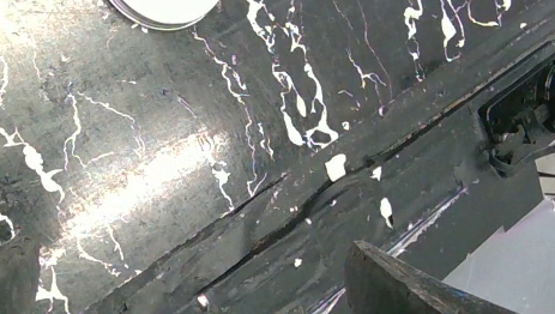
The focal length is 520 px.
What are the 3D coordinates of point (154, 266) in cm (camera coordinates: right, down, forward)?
(-7.7, 6.8, 31.1)

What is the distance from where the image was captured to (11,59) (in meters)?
0.260

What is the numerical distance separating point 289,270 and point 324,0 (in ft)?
0.630

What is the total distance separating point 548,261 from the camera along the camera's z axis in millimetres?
544

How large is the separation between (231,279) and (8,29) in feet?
0.673

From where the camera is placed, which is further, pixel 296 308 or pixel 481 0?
pixel 481 0

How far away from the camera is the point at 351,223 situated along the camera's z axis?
15.82 inches

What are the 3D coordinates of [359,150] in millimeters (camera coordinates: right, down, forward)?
(60, -4, 408)

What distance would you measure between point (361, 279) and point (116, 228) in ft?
0.634

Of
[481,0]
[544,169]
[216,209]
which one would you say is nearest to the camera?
[216,209]

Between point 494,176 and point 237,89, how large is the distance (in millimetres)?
272

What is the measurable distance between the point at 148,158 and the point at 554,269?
0.440 meters

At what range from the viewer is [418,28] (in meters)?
0.436

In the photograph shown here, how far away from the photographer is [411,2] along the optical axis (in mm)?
431

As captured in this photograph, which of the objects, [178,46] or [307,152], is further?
[307,152]

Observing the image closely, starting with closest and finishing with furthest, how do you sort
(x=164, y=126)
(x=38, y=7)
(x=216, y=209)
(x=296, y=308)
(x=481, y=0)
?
(x=38, y=7) → (x=164, y=126) → (x=216, y=209) → (x=296, y=308) → (x=481, y=0)

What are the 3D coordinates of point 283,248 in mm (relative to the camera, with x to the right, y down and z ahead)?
(3, 65, 367)

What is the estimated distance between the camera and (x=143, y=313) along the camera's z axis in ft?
1.014

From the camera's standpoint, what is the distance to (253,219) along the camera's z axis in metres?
0.355

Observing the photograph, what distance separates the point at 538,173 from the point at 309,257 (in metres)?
0.272

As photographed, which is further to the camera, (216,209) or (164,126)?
(216,209)

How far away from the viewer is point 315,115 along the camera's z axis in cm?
37.7

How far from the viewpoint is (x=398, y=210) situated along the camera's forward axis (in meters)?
0.428
